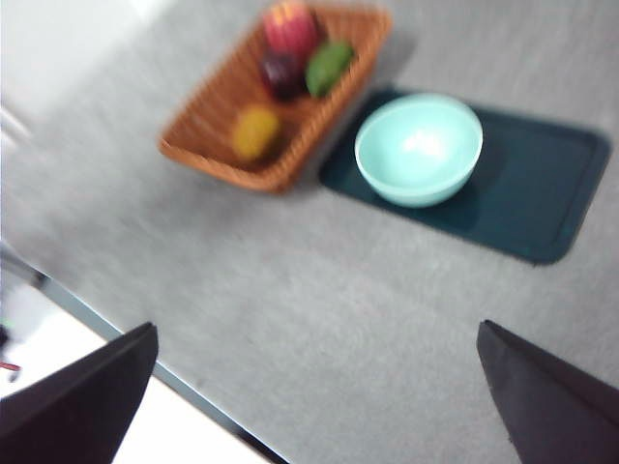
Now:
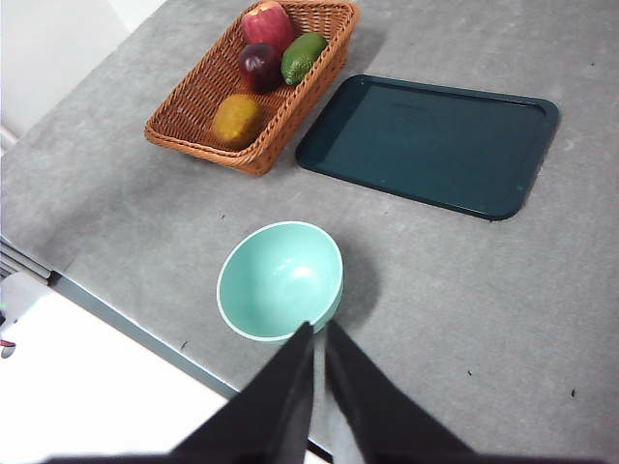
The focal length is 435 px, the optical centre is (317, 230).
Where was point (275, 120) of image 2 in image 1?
[298, 138]
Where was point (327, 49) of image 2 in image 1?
[356, 61]
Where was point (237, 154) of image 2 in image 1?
[258, 175]
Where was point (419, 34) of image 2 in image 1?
[454, 43]
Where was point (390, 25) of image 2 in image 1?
[421, 30]
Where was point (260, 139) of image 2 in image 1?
[283, 159]
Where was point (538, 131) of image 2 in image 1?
[587, 165]
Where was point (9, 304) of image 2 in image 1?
[13, 322]
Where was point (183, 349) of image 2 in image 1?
[199, 387]
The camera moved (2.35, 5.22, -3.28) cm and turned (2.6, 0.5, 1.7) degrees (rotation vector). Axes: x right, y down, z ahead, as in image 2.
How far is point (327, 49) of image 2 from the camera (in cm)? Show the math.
Match in image 1: (356, 61)
Lens distortion: small
With the camera's turn undone = (356, 61) rotated by (-2.6, -0.5, -1.7) degrees = (347, 82)
Disparity in y = 82 − 49 = 33 px
Pixels from centre = 82 − 230 = -148 px
Depth = (focal length × move down − pixels from centre × move ahead) ÷ disparity = (435 × 5.22 − (-148) × (-3.28)) ÷ 33 = (2270.7 − 485.44) ÷ 33 = 1785.26 ÷ 33 = 54.1 cm
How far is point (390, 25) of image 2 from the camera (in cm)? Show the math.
Match in image 1: (421, 30)
Lens distortion: small
With the camera's turn undone = (421, 30) rotated by (-2.6, -0.5, -1.7) degrees = (409, 51)
Disparity in y = 51 − 25 = 26 px
Pixels from centre = 51 − 230 = -179 px
Depth = (focal length × move down − pixels from centre × move ahead) ÷ disparity = (435 × 5.22 − (-179) × (-3.28)) ÷ 26 = (2270.7 − 587.12) ÷ 26 = 1683.58 ÷ 26 = 64.8 cm
